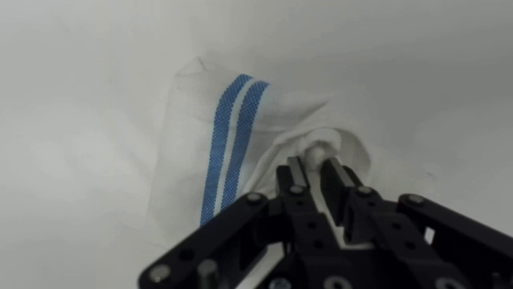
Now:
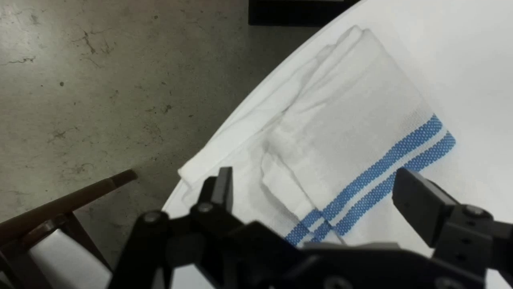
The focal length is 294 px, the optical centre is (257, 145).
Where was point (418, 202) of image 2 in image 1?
on the gripper
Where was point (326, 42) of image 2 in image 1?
out of view
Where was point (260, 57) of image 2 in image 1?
out of view
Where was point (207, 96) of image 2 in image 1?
out of view
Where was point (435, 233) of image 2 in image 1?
on the gripper
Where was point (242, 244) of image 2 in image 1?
on the gripper
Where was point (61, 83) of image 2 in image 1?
out of view
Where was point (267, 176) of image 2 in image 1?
out of view
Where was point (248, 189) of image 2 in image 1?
out of view
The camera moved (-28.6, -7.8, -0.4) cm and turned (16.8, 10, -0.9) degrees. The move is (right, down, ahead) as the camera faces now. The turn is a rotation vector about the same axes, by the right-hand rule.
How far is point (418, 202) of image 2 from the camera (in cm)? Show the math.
Match in image 1: it moves with the camera, so can't triangulate
Depth by eye ≈ 13.9 cm
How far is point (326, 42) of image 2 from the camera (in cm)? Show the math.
Match in image 1: out of view, so can't triangulate
Depth by eye ≈ 20.9 cm
